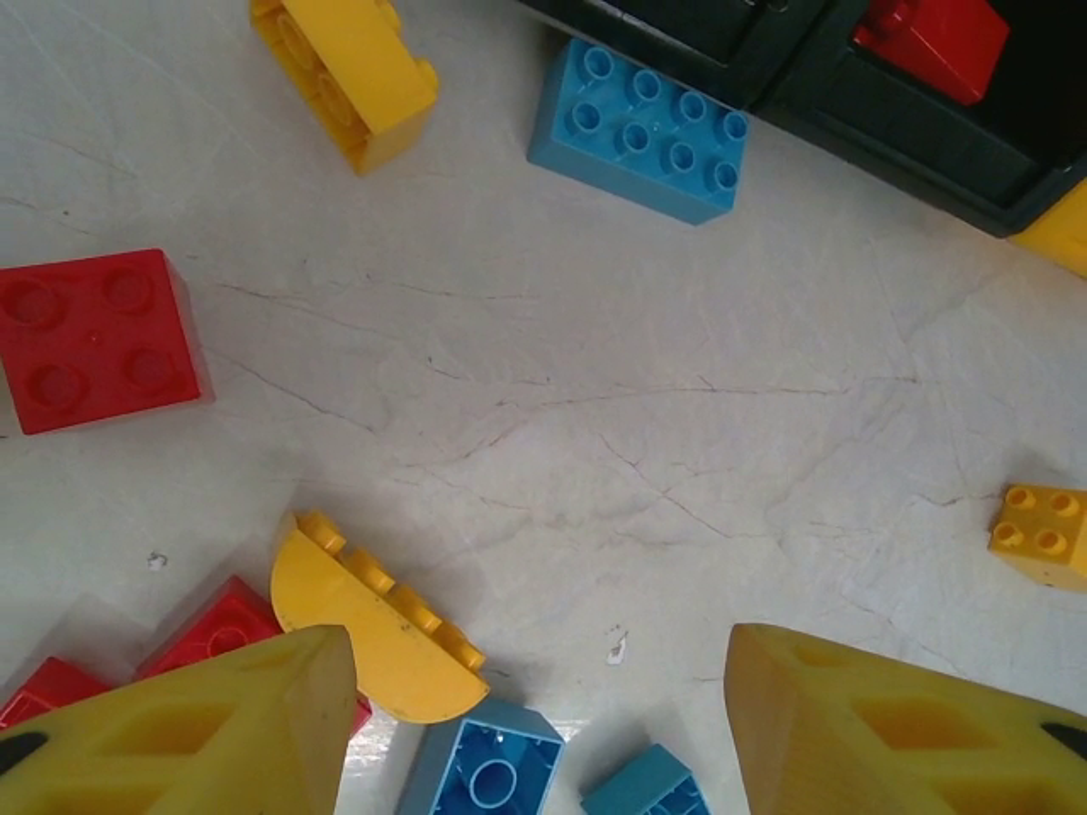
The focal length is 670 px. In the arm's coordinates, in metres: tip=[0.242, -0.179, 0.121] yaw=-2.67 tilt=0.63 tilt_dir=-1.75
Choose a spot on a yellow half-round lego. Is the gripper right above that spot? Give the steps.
Yellow half-round lego: at (366, 613)
Where the gripper would land: (386, 548)
Offset right in the image ≈ -0.011 m
Offset up in the image ≈ -0.009 m
Image right, in the arm's axes = (cos(yaw), sin(yaw)) = (cos(-2.67), sin(-2.67)) = (-0.891, -0.454)
Image up, in the arm's axes = (-sin(yaw), cos(yaw)) = (0.454, -0.891)
Move = offset right · image right + offset up · image up = -0.011 · (-0.891, -0.454) + (-0.009) · (0.454, -0.891) = (0.006, 0.013) m
New position = tip + move = (0.242, -0.179) + (0.006, 0.013) = (0.248, -0.166) m
Distance to move = √(0.006² + 0.013²) = 0.014 m
Lined up (within 0.02 m)? 0.014 < 0.02, so yes
